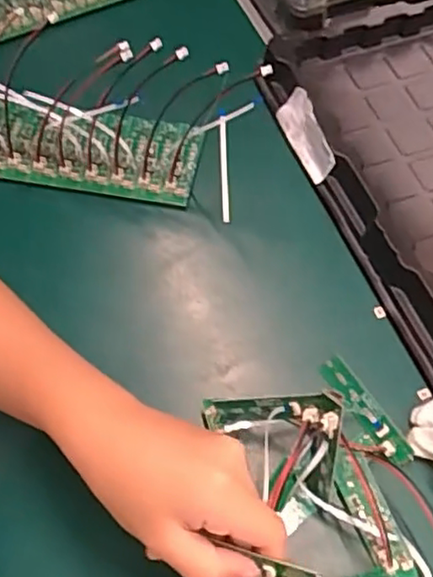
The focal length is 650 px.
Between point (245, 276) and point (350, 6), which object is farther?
point (350, 6)

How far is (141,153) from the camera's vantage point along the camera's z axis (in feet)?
1.78

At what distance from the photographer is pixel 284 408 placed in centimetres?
38.9

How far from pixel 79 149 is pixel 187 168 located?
8.7 cm

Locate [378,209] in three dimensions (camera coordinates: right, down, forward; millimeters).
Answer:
(117, -57, 469)

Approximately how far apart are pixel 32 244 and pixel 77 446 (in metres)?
0.34

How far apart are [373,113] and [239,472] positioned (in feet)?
1.23

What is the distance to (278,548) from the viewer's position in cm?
29.0

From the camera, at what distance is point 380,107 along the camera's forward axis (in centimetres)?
56.1

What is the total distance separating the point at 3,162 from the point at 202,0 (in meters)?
0.27

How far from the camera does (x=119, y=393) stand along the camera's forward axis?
339mm

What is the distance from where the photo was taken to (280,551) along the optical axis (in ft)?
0.95

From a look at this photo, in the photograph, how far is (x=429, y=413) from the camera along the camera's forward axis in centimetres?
41.4

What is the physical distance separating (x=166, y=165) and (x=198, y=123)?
0.156ft

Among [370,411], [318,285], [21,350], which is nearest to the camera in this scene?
[21,350]

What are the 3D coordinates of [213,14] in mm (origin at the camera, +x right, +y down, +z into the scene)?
(-3, -264, 635)

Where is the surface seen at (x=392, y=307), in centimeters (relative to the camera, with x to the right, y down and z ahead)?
(12.7, 1.4, 46.6)

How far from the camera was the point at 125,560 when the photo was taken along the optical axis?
1.311 ft

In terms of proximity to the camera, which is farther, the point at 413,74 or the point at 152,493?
the point at 413,74

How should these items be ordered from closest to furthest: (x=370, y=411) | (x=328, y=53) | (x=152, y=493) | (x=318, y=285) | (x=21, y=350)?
(x=152, y=493)
(x=21, y=350)
(x=370, y=411)
(x=318, y=285)
(x=328, y=53)

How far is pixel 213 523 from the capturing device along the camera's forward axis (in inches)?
11.06

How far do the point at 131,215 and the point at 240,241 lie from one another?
0.09 meters

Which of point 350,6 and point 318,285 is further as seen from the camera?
point 350,6
